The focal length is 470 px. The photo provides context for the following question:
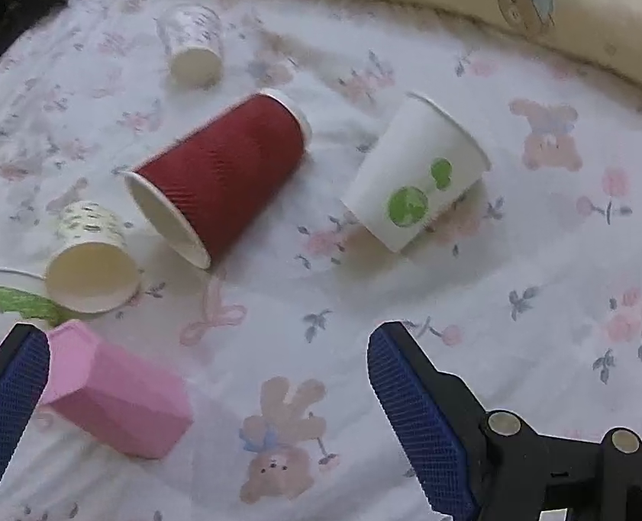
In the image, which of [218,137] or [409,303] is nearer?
[409,303]

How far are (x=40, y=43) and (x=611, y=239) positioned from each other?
0.822 meters

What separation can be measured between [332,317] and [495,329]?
0.103m

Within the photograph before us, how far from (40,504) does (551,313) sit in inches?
14.06

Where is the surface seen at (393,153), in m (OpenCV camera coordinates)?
(0.044, -0.061, 0.270)

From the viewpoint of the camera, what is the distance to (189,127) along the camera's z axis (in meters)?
0.430

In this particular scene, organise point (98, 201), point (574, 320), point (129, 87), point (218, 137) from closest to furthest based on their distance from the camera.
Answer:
point (574, 320), point (218, 137), point (98, 201), point (129, 87)

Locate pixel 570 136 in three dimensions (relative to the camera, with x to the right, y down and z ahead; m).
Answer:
(0.180, -0.078, 0.290)

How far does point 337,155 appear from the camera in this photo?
0.361 m

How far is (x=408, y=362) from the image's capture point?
10.5 centimetres

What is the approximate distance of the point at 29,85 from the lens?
21.84 inches

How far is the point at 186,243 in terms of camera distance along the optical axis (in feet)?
1.127

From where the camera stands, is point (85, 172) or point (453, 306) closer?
point (453, 306)

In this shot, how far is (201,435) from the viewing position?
277mm

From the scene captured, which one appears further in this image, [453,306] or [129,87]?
[129,87]

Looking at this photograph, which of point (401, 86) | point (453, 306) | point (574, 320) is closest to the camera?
point (574, 320)

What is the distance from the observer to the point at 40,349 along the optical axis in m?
0.102

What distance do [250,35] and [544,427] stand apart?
1.495 ft

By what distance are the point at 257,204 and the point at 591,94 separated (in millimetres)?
269

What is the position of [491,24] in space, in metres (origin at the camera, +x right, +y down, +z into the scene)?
(0.159, -0.193, 0.354)

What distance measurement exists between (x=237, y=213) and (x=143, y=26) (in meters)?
0.408

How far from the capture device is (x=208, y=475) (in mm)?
262

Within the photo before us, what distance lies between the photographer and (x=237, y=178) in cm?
31.0
